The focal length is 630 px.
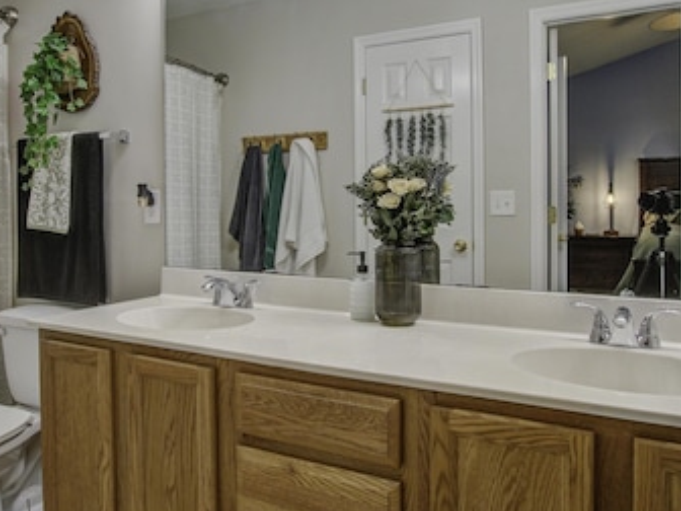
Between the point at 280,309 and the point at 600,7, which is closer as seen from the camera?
the point at 600,7

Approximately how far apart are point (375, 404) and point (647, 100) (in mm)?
1009

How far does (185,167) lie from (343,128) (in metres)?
0.67

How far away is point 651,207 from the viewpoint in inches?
62.3

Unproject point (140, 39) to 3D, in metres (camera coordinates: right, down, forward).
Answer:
(-0.76, -0.82, 2.32)

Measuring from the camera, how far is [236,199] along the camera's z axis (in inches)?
86.6

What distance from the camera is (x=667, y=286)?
5.17 ft

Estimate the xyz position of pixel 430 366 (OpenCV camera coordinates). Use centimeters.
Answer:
(19, 23, 135)

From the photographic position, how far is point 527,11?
168 centimetres

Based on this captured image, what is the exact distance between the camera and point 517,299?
172 centimetres

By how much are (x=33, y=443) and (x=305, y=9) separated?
1958 millimetres

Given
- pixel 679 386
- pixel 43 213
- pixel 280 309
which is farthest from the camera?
pixel 43 213

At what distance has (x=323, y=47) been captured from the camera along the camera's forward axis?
1991 mm

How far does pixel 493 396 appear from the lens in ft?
3.96

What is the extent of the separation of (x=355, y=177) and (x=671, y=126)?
0.87m

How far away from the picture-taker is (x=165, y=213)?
7.74 feet

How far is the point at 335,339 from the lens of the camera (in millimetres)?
1609

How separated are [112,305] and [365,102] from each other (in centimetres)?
114

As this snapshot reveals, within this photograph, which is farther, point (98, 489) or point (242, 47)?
point (242, 47)

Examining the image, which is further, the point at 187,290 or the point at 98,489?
the point at 187,290

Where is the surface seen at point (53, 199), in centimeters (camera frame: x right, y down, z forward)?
(-117, -23, 251)

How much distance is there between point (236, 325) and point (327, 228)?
426 mm

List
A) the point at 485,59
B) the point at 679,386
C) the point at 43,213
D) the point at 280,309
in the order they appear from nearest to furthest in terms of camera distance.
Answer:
the point at 679,386, the point at 485,59, the point at 280,309, the point at 43,213
